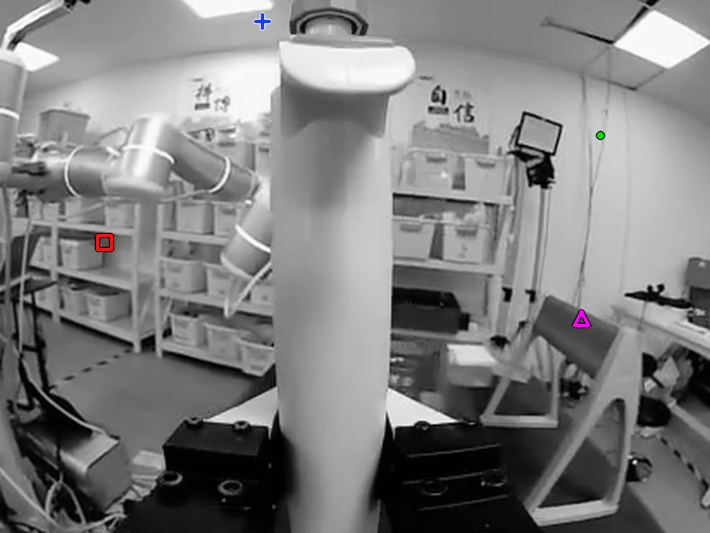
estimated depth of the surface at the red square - 297 centimeters
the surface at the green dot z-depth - 237 centimeters
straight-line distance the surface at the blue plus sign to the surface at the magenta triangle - 285 centimeters
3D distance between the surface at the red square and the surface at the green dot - 464 centimeters
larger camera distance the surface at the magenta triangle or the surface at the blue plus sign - The surface at the blue plus sign
